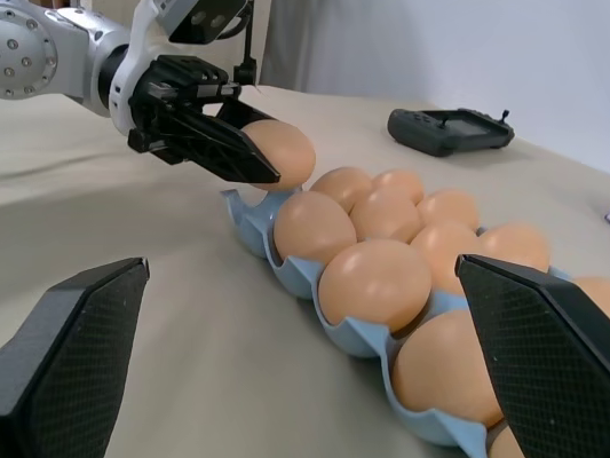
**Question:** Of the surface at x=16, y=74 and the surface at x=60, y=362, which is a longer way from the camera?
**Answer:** the surface at x=16, y=74

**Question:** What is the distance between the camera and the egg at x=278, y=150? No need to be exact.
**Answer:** 25 centimeters

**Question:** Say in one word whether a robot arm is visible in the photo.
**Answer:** Yes

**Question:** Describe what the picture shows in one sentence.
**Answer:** A robot arm with a black gripper holds a brown egg at the far end of a blue tray full of brown eggs, with a black handheld controller in the background and another gripper's dark fingers in the foreground.

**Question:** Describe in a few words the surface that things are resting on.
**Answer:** A plain, light beige tabletop

